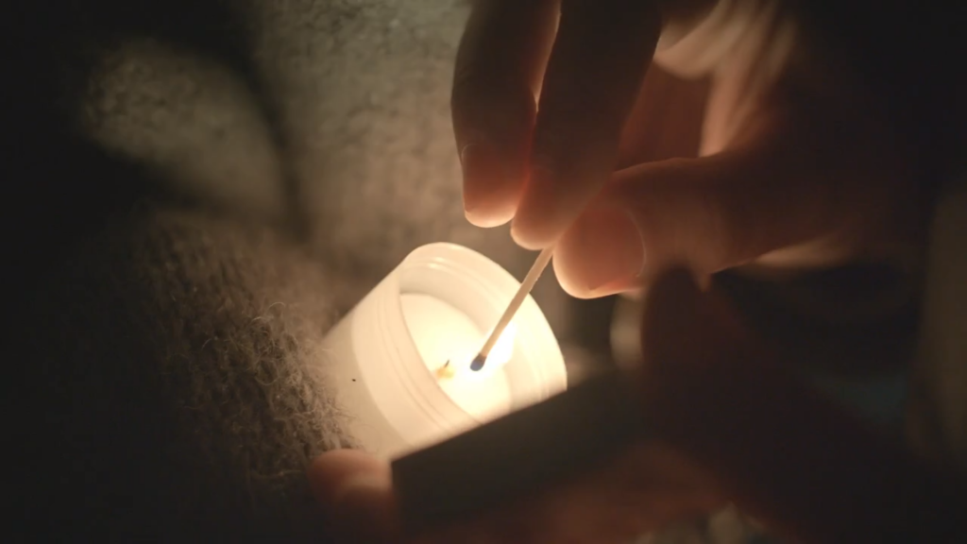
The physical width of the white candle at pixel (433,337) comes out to 4.8 centimetres.
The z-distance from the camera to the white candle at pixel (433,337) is 24.2 centimetres.
